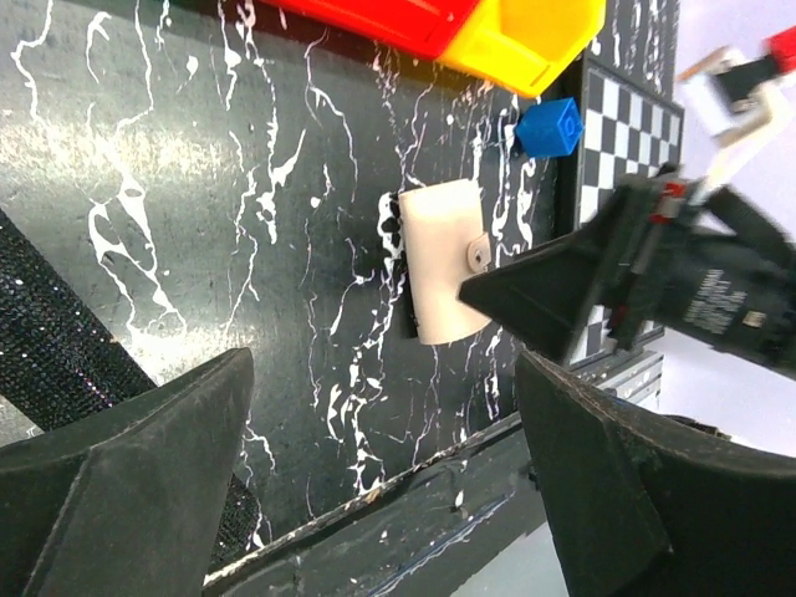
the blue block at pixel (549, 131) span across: 5.4cm
